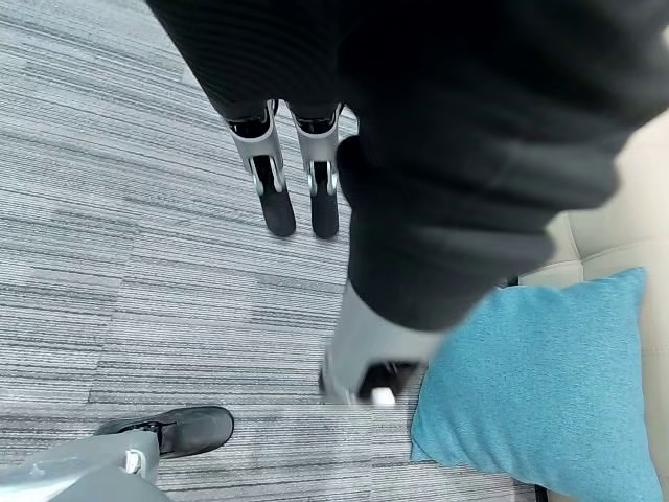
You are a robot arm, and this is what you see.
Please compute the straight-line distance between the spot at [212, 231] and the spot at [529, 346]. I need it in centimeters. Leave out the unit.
54.2
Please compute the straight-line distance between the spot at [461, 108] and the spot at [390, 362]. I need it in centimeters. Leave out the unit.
7.1
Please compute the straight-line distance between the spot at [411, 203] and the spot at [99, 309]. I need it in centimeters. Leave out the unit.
57.2
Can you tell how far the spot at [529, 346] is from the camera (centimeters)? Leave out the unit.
49.3
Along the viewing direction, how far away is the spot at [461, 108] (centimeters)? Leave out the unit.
5.0
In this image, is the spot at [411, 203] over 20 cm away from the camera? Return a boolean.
false
